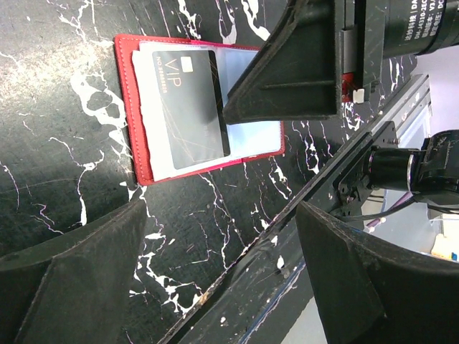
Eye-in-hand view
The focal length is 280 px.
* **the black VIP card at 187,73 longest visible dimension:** 85 mm
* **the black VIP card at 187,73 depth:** 210 mm
